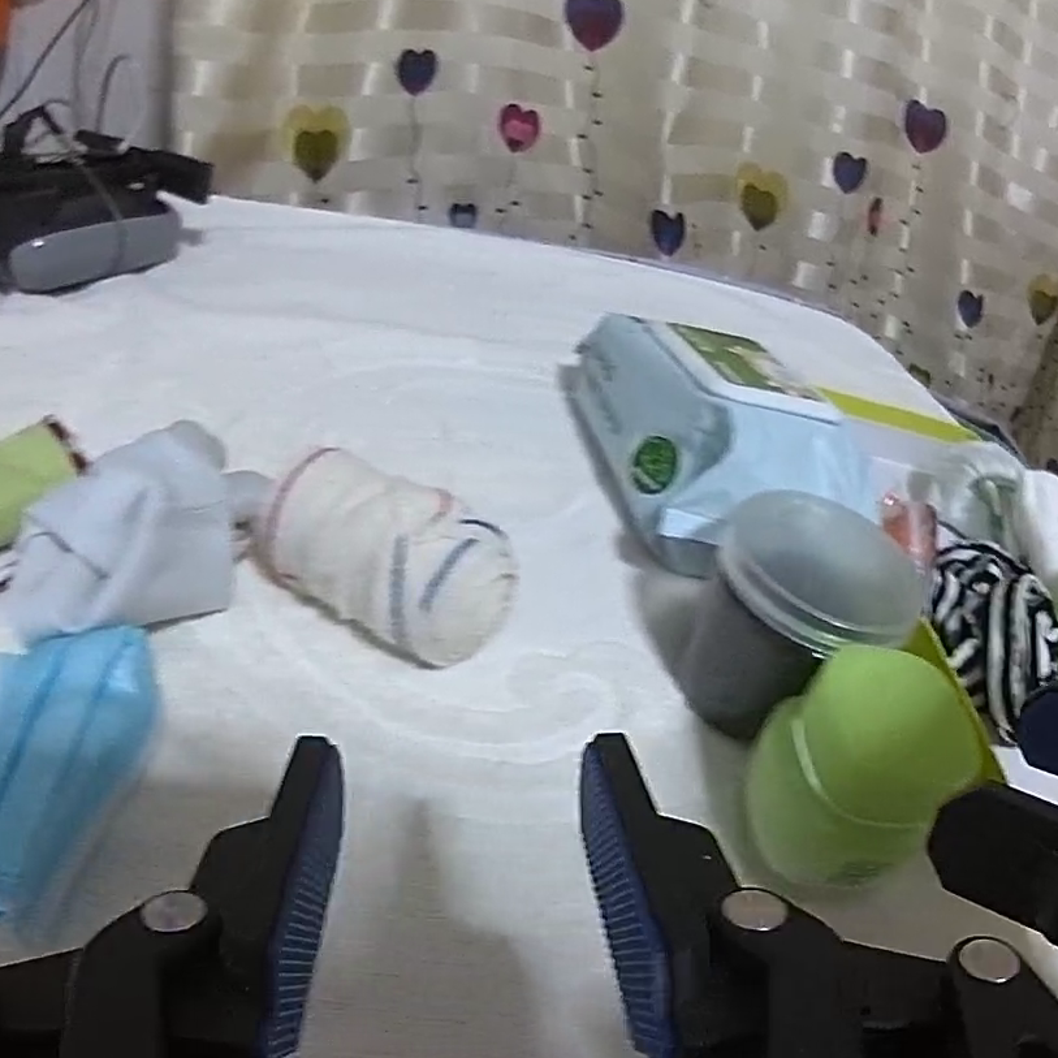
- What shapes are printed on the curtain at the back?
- The curtain is printed with colourful heart shapes that look like balloons on strings.
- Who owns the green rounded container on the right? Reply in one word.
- Unknown
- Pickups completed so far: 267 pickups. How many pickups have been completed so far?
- So far, 267 pickups have been completed.
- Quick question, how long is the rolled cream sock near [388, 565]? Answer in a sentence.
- The estimate for the length of the rolled cream sock near [388, 565] is 8 cm.
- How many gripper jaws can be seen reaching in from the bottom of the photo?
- There are two gripper jaws.
